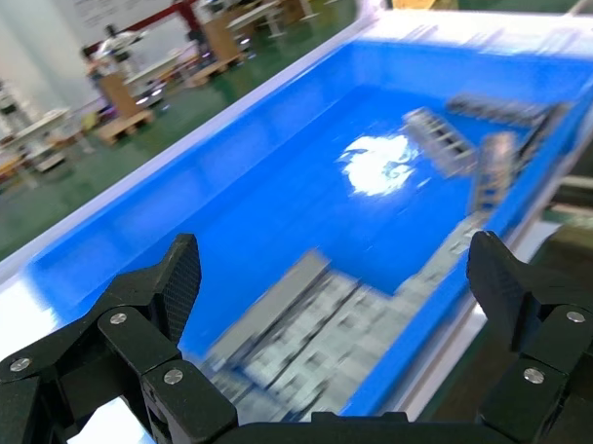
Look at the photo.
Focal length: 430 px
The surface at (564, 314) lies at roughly 10 cm from the camera.
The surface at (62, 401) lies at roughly 10 cm from the camera.
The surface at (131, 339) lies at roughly 10 cm from the camera.
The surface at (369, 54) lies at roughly 58 cm from the camera.
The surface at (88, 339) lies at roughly 11 cm from the camera.
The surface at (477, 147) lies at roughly 44 cm from the camera.
